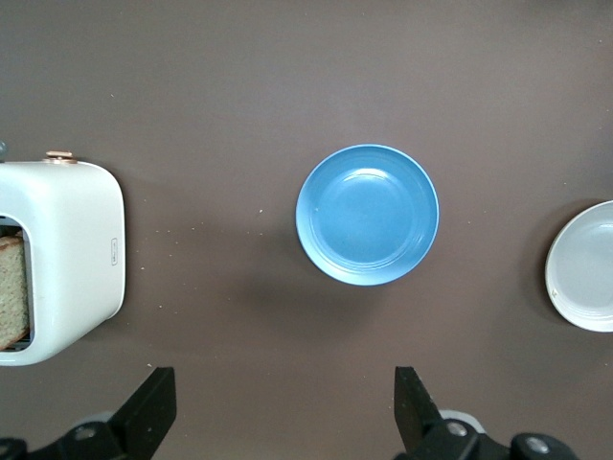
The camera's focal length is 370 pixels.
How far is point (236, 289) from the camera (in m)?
0.563
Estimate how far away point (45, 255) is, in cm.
38.8
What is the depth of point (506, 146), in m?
0.523
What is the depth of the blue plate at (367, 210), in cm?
51.1
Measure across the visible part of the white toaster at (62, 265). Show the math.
Physical size: about 25.3 cm
Edges: (62, 152), (62, 349)
Apparent size = 349 - 152 = 197 px
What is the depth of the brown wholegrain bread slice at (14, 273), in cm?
39.8
